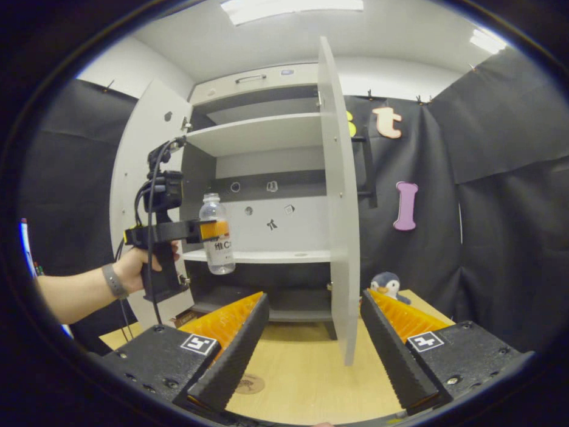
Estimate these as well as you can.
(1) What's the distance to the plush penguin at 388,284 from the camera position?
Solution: It's about 565 mm away.
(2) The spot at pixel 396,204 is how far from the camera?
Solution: About 929 mm.
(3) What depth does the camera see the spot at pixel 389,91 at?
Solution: 960 mm or so.
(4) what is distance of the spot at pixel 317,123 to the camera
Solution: The depth is 543 mm.
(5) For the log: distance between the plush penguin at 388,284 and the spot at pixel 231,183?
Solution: Somewhere around 791 mm.
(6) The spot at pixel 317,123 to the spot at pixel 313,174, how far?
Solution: 286 mm or so.
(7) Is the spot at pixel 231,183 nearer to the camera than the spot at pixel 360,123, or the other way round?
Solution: I'd say the spot at pixel 231,183.
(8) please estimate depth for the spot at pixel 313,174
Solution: 794 mm from the camera.
